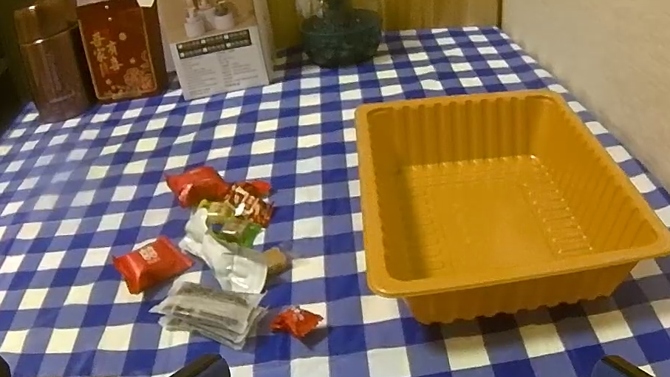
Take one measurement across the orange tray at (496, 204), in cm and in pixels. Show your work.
True size ≈ 21.3 cm
Opposite edges: (362, 217), (636, 189)
Apparent size = √((636 - 362)² + (217 - 189)²) = 275 px
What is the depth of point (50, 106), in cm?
71.8
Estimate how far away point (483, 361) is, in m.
0.369
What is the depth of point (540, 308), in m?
0.404
